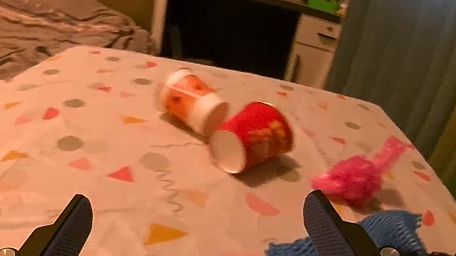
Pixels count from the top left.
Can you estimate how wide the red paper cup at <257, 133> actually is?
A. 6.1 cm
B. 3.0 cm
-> A
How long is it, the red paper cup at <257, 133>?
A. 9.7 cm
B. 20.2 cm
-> A
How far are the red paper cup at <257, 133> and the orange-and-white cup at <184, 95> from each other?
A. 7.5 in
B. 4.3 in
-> B
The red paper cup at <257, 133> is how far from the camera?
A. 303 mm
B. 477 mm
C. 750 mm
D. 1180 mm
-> A
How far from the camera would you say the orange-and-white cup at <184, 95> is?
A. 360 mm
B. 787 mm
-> A
